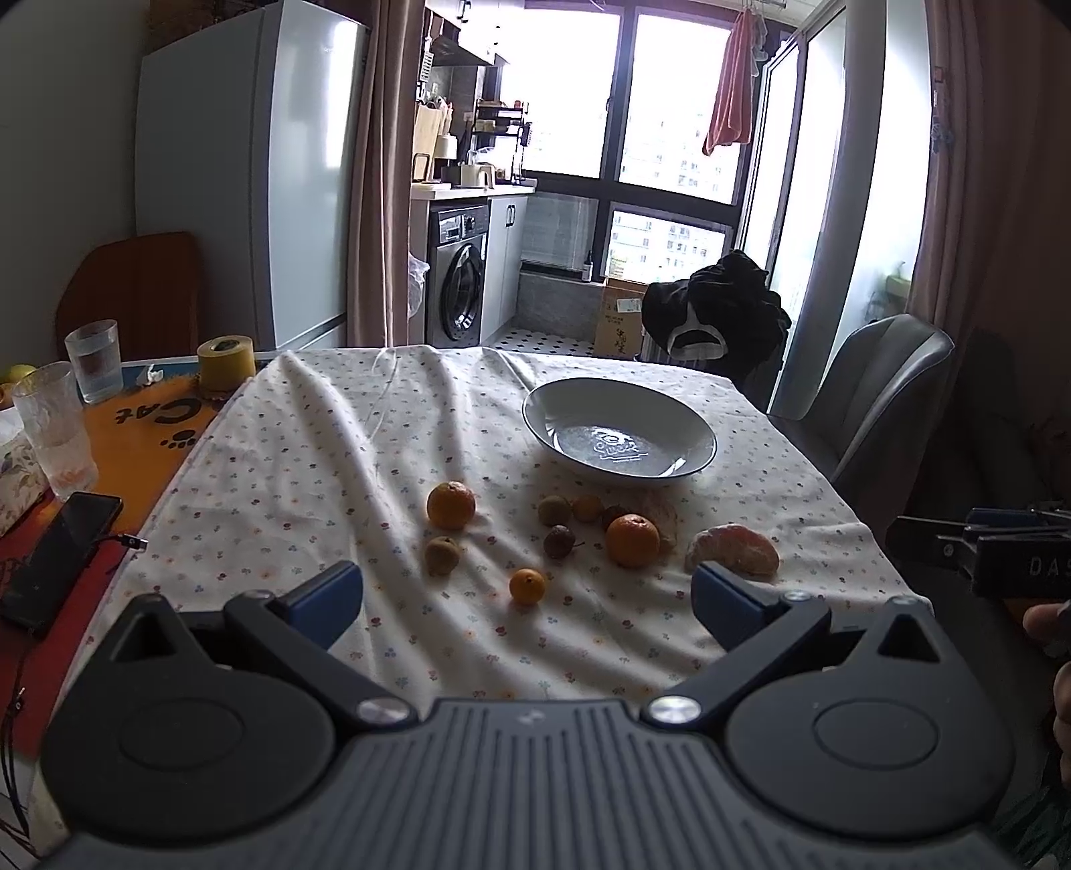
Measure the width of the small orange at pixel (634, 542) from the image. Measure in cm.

~4.0 cm

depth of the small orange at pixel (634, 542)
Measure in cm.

~35.3 cm

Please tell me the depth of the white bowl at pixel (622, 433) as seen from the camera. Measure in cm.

~53.1 cm

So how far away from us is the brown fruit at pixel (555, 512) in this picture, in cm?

~39.0 cm

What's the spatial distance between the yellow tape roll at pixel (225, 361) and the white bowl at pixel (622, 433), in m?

~0.480 m

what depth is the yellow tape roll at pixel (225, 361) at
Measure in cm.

~52.0 cm

